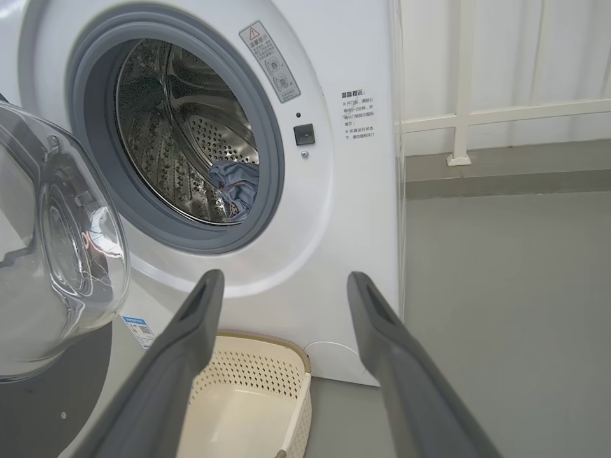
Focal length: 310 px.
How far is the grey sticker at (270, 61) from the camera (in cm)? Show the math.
Real span ≈ 8.1 cm
Edges: (248, 25), (293, 98)
Span in the image = √((293 − 248)² + (98 − 25)²) = 86 px
Distance = focal length × real span ÷ span in the image = 310 × 8.1 ÷ 86 = 29.2 cm
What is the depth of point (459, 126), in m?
0.935
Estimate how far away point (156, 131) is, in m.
0.665
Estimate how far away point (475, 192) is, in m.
0.960
